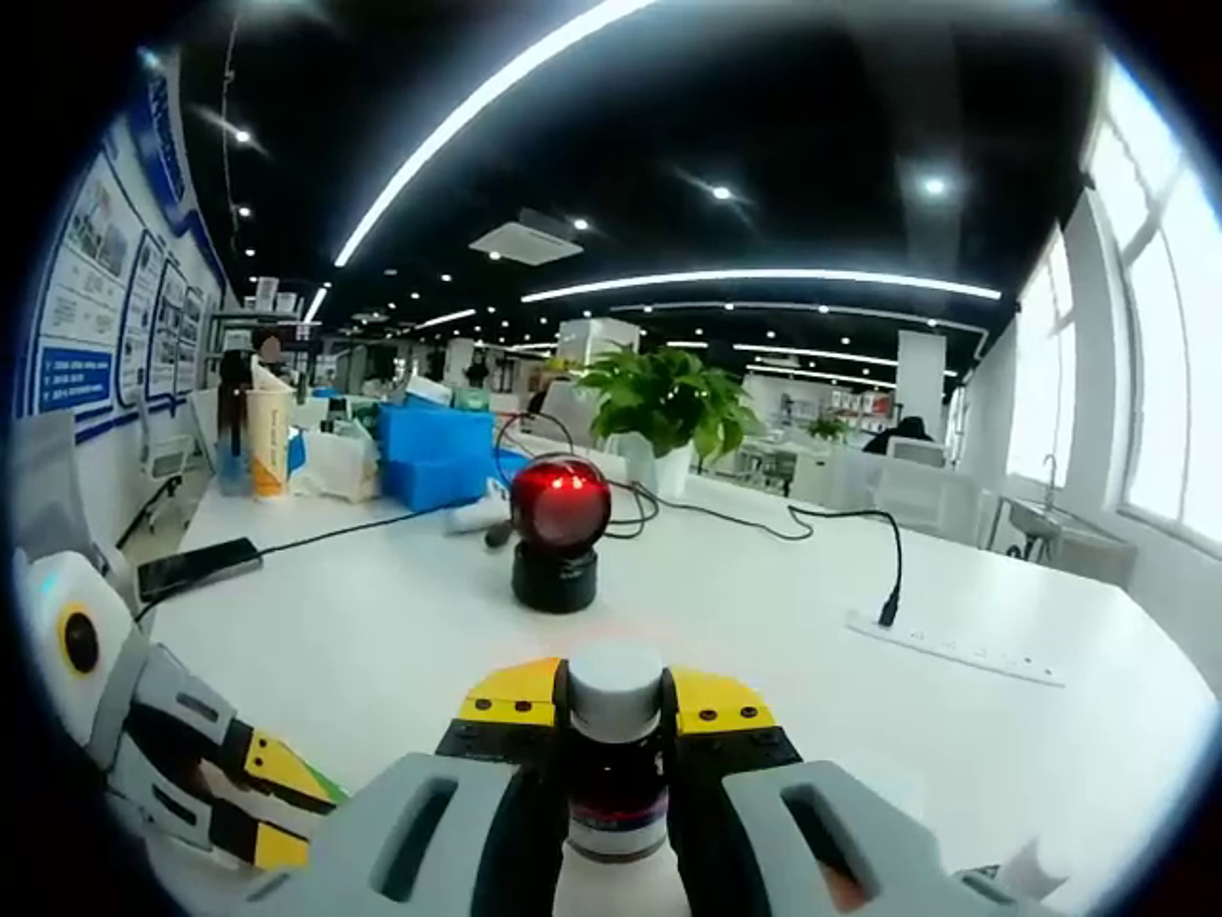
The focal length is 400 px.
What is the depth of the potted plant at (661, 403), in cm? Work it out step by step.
Real size ≈ 27.5 cm
Edges: (617, 349), (706, 457)
Size in the image = sqrt((706 - 617)^2 + (457 - 349)^2) = 140 px
Distance = focal length * real size / size in the image = 400 * 27.5 / 140 = 78.6 cm
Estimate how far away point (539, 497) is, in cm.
32.4
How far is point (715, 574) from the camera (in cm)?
47.9
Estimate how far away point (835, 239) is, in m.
2.832
